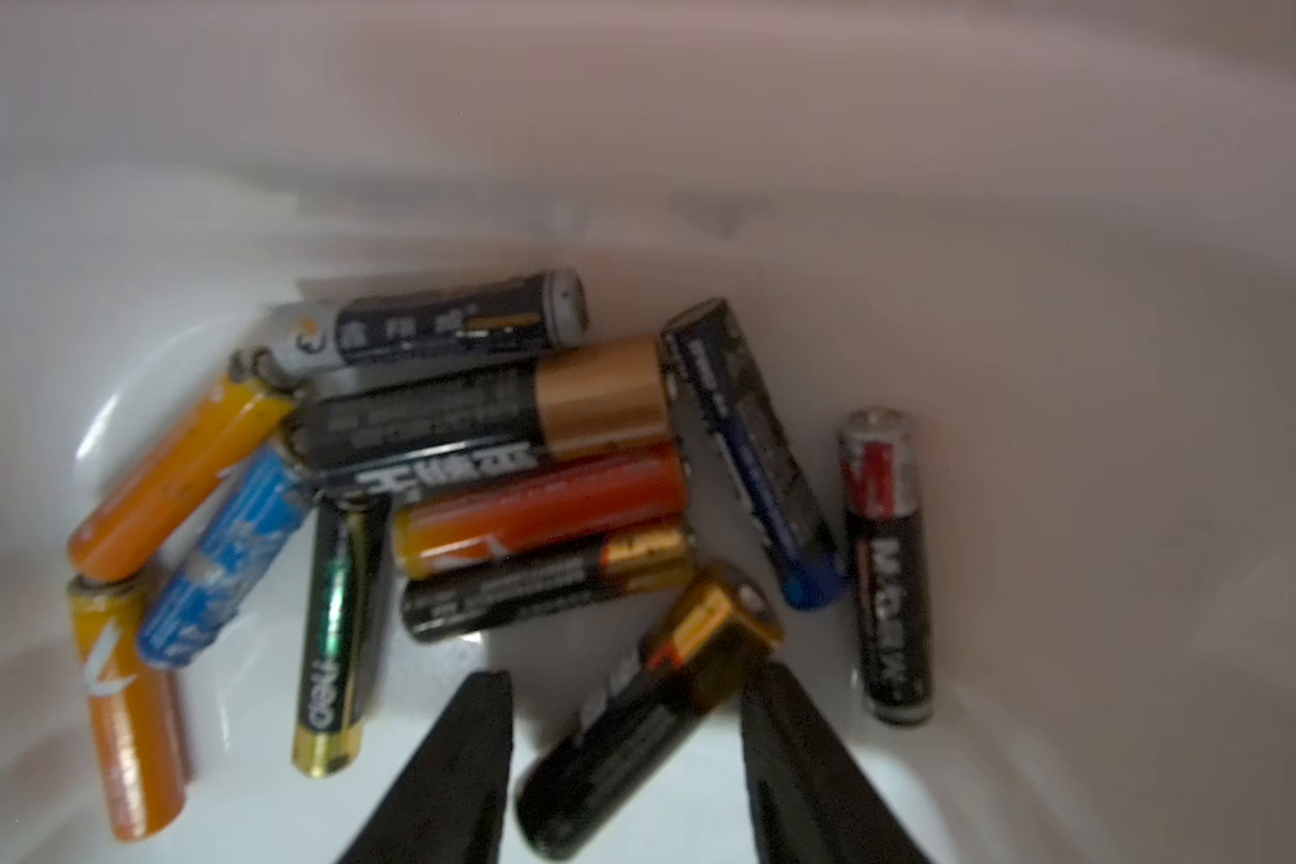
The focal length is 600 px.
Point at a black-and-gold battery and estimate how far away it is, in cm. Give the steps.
Pixel: (693, 660)
Edges: (530, 843), (757, 586)
Apparent size = √((757 - 530)² + (843 - 586)²) = 343 px
Real size ≈ 5.2 cm
Depth = focal length · real size / apparent size = 600 · 5.2 / 343 = 9.1 cm
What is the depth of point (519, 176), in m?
0.088
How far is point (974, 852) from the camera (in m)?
0.106
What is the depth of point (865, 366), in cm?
9.0
